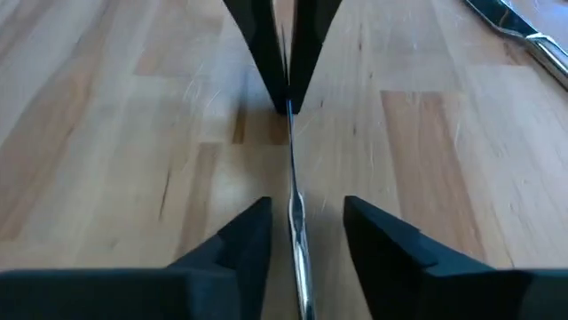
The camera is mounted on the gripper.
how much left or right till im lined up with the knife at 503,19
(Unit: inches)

4.8 in to the right

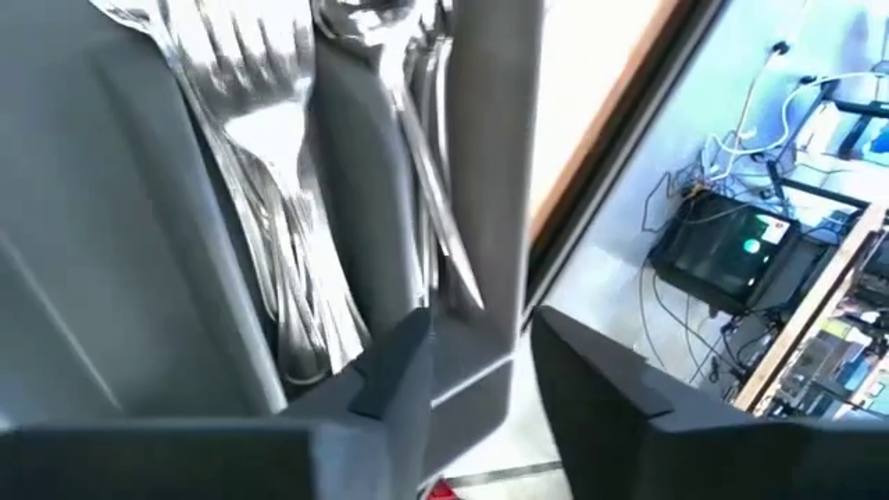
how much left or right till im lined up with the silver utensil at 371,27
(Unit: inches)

1.3 in to the left

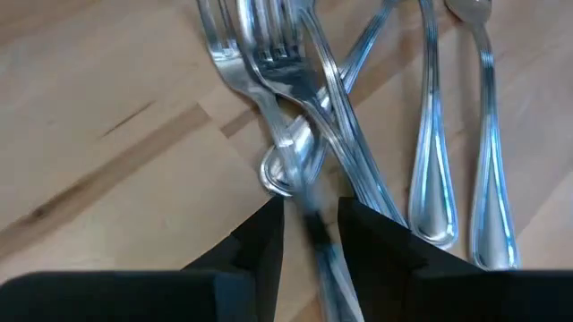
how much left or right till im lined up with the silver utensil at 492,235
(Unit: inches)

2.9 in to the right

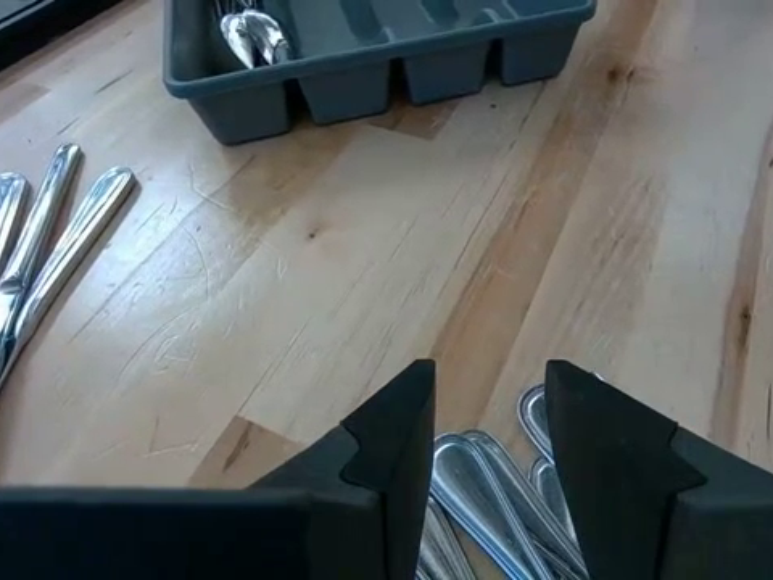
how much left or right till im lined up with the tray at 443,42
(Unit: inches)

0.5 in to the left

